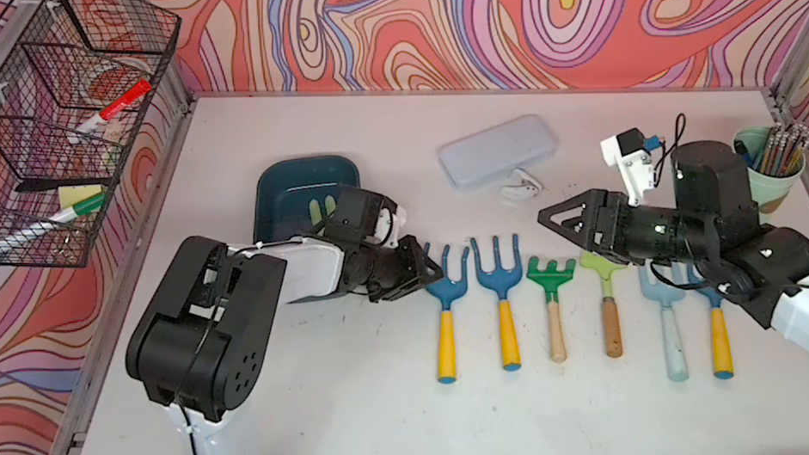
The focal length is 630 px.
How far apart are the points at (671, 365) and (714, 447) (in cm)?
11.1
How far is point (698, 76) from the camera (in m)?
1.25
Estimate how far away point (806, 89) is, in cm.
120.6
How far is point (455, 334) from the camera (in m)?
0.92
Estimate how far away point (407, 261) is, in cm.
87.4
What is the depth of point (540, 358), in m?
0.90
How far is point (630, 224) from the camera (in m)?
0.67
